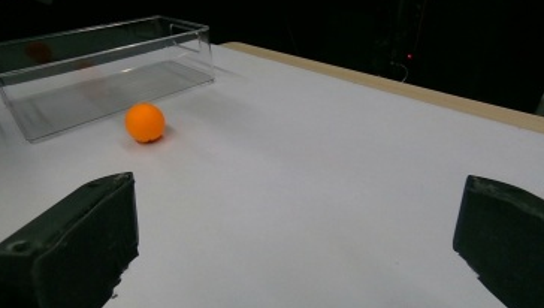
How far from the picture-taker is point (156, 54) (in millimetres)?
399

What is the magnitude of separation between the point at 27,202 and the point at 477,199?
314 mm

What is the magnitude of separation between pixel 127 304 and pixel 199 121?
22.8 centimetres

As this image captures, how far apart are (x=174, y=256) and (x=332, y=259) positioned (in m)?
0.104

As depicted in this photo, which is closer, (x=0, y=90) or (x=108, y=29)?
(x=0, y=90)

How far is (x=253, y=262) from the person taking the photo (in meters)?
0.206

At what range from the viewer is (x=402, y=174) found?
0.917 feet

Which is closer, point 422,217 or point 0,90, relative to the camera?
point 422,217

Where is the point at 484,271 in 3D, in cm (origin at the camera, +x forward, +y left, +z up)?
(8.6, -5.6, -3.1)

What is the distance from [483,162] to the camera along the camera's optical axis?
11.41 inches

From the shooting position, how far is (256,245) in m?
0.218

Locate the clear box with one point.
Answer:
[97,69]

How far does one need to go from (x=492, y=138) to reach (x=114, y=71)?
0.409 meters

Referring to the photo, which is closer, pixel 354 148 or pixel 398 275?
pixel 398 275

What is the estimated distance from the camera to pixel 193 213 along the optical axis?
0.246m

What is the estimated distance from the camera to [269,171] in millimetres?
289

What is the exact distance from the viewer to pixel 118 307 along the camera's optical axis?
7.15 inches

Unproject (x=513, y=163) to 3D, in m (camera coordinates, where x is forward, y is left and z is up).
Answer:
(0.287, -0.210, -0.009)
